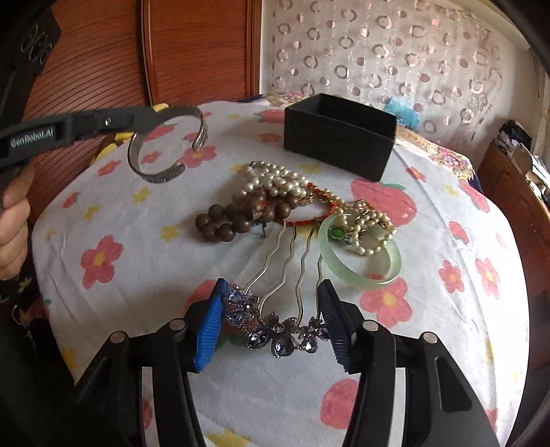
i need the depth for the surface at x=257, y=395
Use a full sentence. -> The estimated depth of the surface at x=257, y=395 from the camera is 9.2 cm.
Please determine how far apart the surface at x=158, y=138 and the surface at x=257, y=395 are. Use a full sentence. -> In the real scene, the surface at x=158, y=138 and the surface at x=257, y=395 are separated by 36.6 cm, point to point.
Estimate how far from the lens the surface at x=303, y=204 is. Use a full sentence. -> The surface at x=303, y=204 appears at a camera distance of 18.6 cm.
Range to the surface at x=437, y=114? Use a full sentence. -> Judging by eye, the surface at x=437, y=114 is 125.6 cm from the camera.
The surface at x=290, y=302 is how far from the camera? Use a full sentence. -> The depth of the surface at x=290, y=302 is 13.0 cm.
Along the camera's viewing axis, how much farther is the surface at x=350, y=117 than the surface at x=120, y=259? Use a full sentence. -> The surface at x=350, y=117 is farther from the camera than the surface at x=120, y=259 by 13.3 cm.
